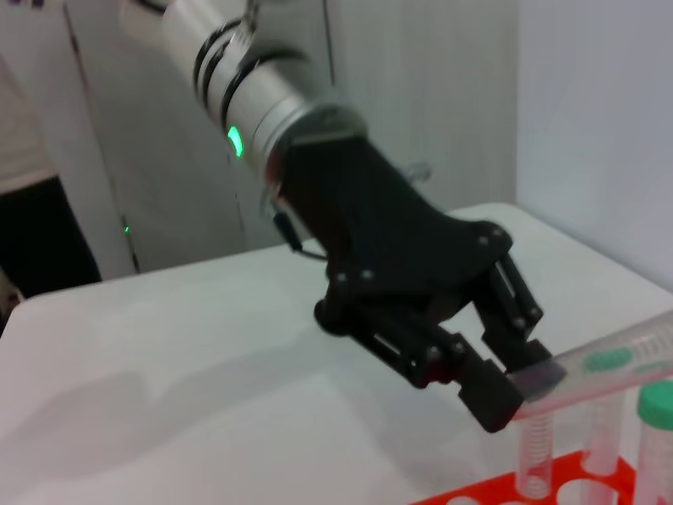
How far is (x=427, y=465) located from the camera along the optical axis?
0.395 metres

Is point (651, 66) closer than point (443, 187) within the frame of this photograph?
Yes

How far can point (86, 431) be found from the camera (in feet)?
1.489

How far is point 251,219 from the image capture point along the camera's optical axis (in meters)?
1.538

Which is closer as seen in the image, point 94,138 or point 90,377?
point 90,377

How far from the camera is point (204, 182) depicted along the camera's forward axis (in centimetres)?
148.2

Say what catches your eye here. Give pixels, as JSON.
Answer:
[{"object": "tube", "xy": [620, 363]}]

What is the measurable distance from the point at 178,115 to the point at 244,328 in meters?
0.966

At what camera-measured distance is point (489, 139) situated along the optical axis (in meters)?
0.901

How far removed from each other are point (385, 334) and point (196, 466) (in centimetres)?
22.5

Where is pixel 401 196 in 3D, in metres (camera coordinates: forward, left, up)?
(0.278, -0.025, 0.025)

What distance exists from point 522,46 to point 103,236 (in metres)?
1.117

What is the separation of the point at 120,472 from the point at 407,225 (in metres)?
0.271

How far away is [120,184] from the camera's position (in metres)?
1.442

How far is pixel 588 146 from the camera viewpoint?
631mm

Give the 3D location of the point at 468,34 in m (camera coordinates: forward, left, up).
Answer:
(0.879, -0.171, 0.301)

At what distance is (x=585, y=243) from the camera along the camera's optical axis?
26.63 inches
